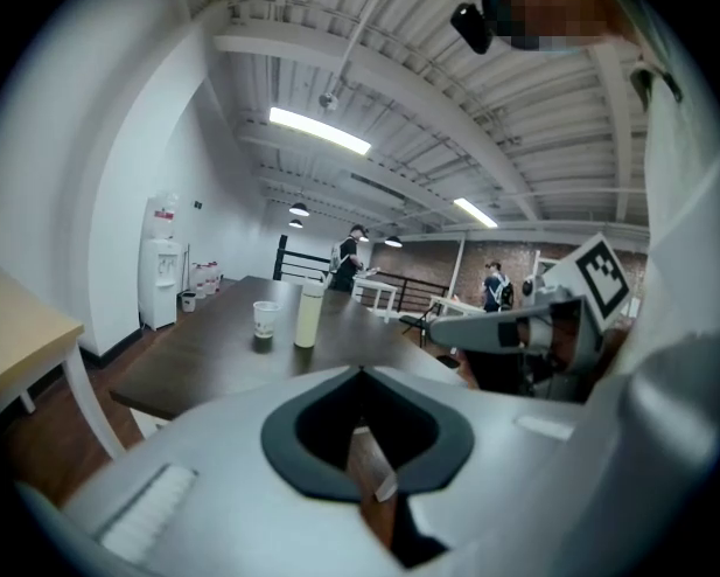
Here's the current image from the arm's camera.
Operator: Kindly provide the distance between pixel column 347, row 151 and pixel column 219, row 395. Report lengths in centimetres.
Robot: approx. 344.4cm
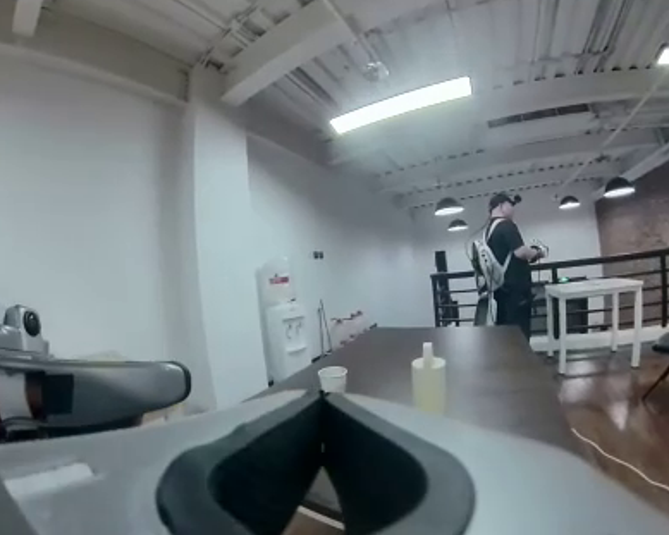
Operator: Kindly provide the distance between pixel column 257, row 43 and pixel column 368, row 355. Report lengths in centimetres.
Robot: approx. 221.1cm
